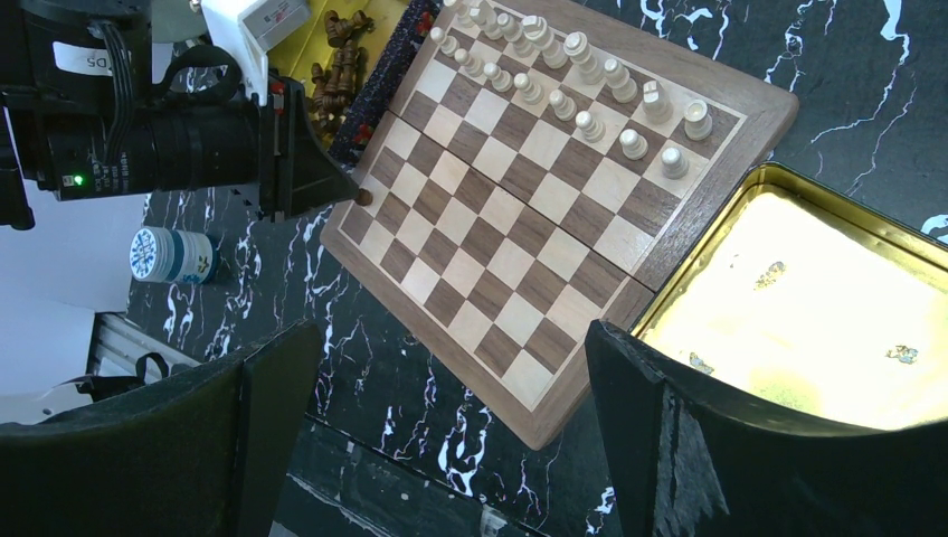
left or right from the jaws to the board at [521, 237]:
Right
approach-axis distance from the gripper tips to the gold tray at [798, 308]:
87 mm
camera range to the board at [521, 237]:
366 mm
the gold tray at [798, 308] left/right of gripper:
Right
